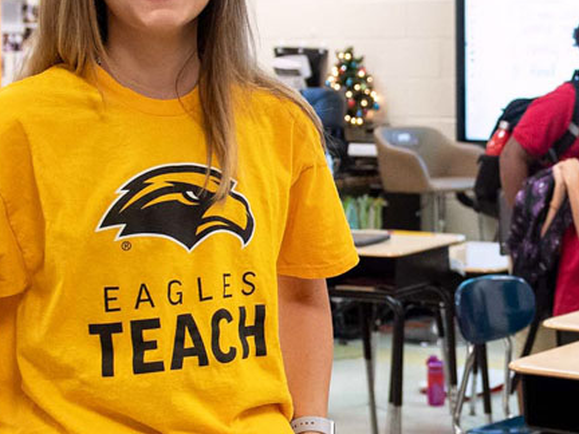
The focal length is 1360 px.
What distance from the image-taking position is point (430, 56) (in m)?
7.83

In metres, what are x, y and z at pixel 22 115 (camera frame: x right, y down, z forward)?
(-0.27, -0.10, 1.38)

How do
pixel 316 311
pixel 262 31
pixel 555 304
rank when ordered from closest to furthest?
pixel 316 311 → pixel 555 304 → pixel 262 31

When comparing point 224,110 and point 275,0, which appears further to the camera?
point 275,0

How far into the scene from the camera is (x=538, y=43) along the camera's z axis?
735 cm

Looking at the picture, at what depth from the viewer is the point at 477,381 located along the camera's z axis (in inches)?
227

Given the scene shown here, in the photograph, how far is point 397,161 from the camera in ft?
23.5

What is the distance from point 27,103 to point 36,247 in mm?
147

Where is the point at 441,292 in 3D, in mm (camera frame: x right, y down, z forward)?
(562, 279, 5063)

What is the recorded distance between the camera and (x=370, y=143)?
7746 mm

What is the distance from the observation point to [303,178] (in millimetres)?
1593

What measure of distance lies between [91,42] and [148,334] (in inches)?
12.7

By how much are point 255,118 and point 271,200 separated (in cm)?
10

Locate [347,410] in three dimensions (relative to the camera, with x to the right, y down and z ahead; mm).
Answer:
(237, 787, 5587)

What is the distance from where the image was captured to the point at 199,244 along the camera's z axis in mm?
1412

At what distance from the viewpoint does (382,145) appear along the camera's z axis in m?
7.22

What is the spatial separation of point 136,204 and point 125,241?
4cm

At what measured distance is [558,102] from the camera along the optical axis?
13.9ft

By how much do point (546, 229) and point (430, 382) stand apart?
5.87ft

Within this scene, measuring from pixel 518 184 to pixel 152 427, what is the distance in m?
3.05

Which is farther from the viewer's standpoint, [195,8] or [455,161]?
[455,161]

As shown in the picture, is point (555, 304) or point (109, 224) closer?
point (109, 224)

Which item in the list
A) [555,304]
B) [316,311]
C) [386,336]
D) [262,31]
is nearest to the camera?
[316,311]
